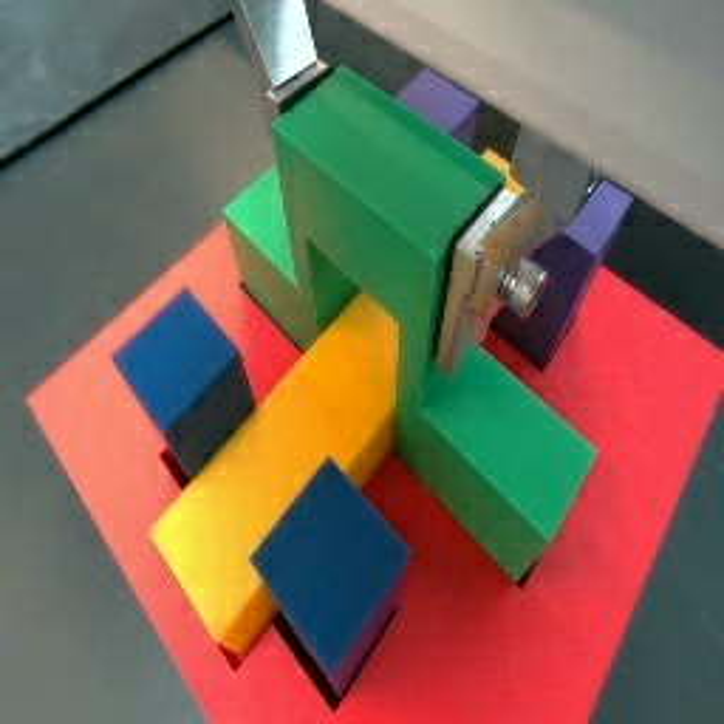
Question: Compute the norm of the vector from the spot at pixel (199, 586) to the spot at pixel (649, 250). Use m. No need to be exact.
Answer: About 0.28 m.

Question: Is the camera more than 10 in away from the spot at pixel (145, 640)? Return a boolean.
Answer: False

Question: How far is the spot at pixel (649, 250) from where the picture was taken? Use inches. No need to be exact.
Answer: About 10 in.

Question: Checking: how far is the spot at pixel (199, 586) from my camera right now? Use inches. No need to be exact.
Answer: About 5 in.

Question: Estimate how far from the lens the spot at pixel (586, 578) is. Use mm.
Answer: About 163 mm.

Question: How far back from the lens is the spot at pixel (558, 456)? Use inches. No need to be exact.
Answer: About 6 in.

